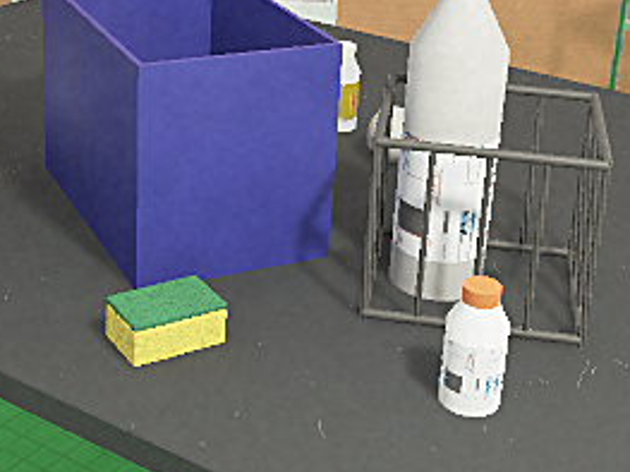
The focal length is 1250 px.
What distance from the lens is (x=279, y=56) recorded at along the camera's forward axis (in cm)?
111.9

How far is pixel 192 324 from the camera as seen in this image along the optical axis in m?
1.06

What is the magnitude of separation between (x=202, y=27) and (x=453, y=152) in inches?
17.84

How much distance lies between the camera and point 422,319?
1131mm

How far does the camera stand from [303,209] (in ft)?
3.96

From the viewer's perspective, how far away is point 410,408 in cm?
102.3

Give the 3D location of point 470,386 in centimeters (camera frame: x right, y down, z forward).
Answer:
(12.1, 11.7, 100.7)

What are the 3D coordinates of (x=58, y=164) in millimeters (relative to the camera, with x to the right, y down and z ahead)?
(-277, -78, 1339)

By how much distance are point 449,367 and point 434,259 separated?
0.17m

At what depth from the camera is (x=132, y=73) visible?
1074 millimetres

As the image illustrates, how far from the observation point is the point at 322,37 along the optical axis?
3.832 ft

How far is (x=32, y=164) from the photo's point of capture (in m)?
1.40

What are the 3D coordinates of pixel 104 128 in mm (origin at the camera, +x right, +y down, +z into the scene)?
(-200, -102, 1173)

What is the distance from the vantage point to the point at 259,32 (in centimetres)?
129.0
